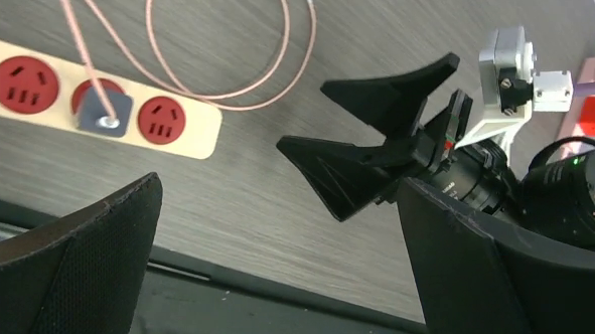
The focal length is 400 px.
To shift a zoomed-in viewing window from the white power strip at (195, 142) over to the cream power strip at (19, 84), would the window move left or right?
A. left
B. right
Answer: A. left
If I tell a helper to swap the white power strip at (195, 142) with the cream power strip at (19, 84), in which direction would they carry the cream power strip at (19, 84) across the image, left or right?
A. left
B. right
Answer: B. right
